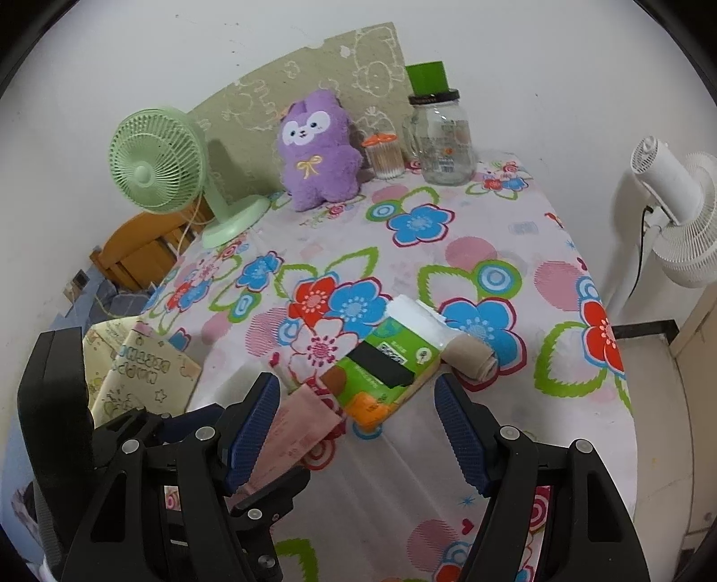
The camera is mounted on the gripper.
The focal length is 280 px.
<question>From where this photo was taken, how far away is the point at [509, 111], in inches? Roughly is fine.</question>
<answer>14 in or so.</answer>
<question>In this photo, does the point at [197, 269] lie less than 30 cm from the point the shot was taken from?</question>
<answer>No.</answer>
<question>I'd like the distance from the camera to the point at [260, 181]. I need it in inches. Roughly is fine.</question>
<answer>The point at [260, 181] sits about 22 in away.</answer>
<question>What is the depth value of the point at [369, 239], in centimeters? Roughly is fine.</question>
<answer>Its depth is about 33 cm.</answer>
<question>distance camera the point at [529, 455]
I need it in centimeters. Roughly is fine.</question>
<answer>About 6 cm.</answer>
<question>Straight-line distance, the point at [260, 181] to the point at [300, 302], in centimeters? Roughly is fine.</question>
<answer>That's roughly 43 cm.</answer>
